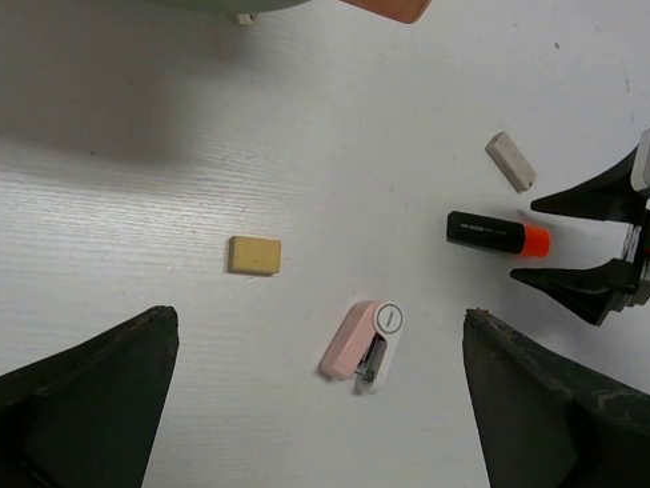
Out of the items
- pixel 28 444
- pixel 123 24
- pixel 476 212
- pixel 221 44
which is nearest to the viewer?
pixel 28 444

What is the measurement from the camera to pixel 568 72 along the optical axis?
52.2 cm

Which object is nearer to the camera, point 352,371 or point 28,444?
point 28,444

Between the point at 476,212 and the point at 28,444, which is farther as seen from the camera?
the point at 476,212

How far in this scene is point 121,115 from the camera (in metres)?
0.33

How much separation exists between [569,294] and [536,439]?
1.125 ft

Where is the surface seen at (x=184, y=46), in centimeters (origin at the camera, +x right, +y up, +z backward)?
(-9.3, 13.0, -35.0)

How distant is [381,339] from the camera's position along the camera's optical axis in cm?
37.3

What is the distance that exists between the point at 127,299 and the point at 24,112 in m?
0.12

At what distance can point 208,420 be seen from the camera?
1.090 feet

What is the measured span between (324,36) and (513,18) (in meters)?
0.21

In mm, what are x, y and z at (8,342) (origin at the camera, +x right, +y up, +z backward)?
(-175, -54, -289)

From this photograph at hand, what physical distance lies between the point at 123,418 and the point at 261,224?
0.25 m

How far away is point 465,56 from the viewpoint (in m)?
0.46

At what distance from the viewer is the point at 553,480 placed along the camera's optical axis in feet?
0.28

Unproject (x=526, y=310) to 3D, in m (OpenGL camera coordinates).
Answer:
(0.182, -0.059, -0.465)

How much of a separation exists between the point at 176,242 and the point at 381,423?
0.20 meters

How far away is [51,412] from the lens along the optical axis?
8.6 centimetres

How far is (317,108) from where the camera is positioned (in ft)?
1.28

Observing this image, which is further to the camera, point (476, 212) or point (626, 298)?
point (476, 212)

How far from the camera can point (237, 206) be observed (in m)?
0.35

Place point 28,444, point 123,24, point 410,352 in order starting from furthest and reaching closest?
point 410,352 → point 123,24 → point 28,444
